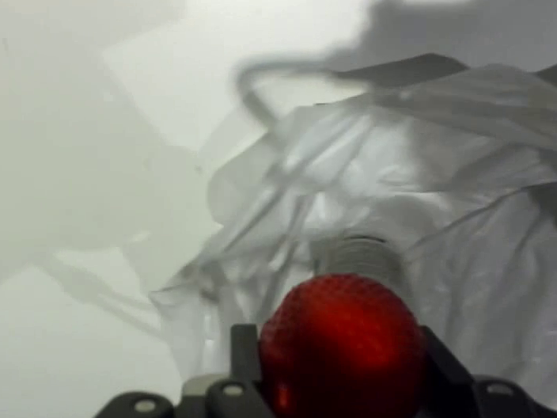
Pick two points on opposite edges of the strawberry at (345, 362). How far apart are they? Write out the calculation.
Physical span ≈ 4.3 cm
Endpoints: (272, 316), (418, 407)
Apparent span = √((418 − 272)² + (407 − 316)²) = 172 px
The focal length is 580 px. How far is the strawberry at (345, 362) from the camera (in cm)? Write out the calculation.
Distance from the camera = focal length × physical span / apparent span = 580 × 4.3 / 172 = 14.5 cm
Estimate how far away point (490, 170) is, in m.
0.24
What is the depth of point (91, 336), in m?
0.37
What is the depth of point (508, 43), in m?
0.24
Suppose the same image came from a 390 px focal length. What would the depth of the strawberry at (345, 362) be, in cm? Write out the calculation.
Distance from the camera = focal length × physical span / apparent span = 390 × 4.3 / 172 = 9.8 cm
